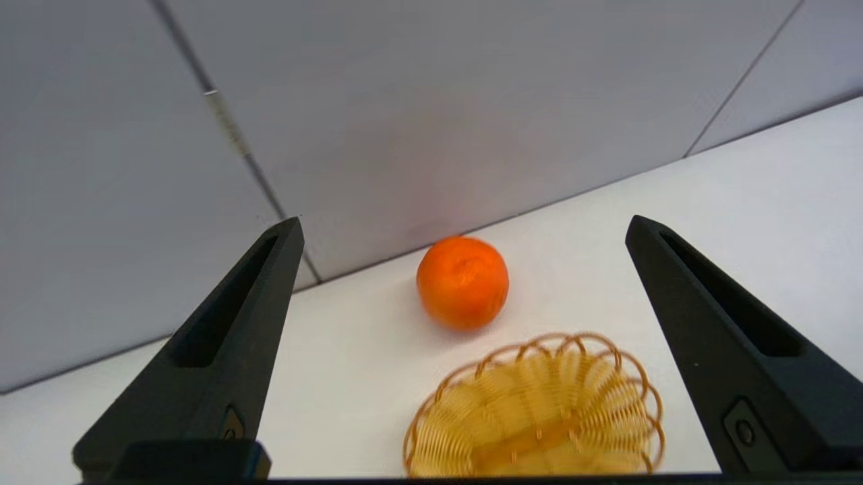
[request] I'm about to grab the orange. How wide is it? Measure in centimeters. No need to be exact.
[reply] 7 cm
